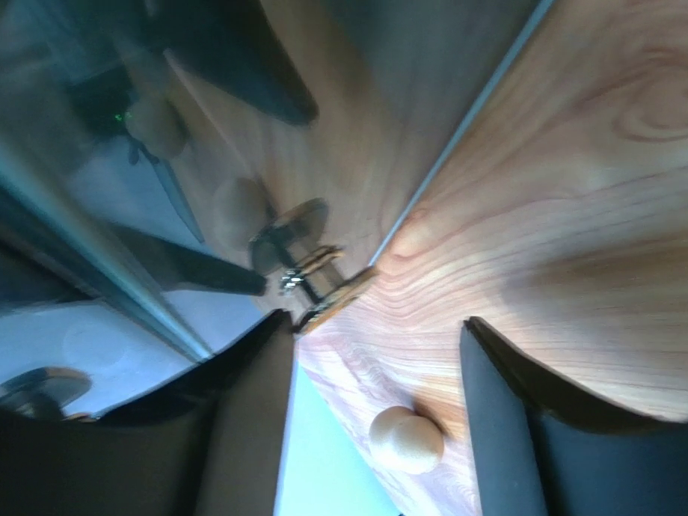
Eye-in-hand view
Operator: Depth of the sponge at (405, 440) from the viewer?
Robot: ~28.8 centimetres.
Operator: How far should the jaws open to grab the sponge at (405, 440)?
Robot: ~3.7 centimetres.
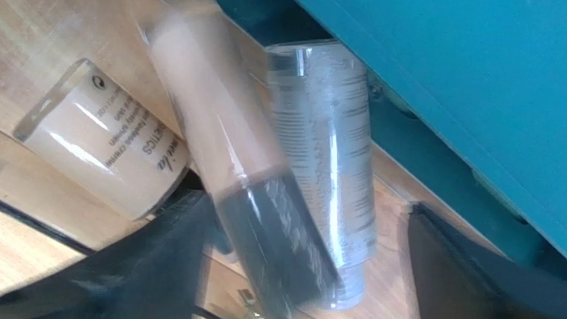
Operator: Depth of the tan bottle at (104, 139) from the viewer?
Robot: ~16.5 centimetres.
Operator: How far should the jaws open to grab the tan bottle at (104, 139)?
Robot: ~3.4 centimetres.
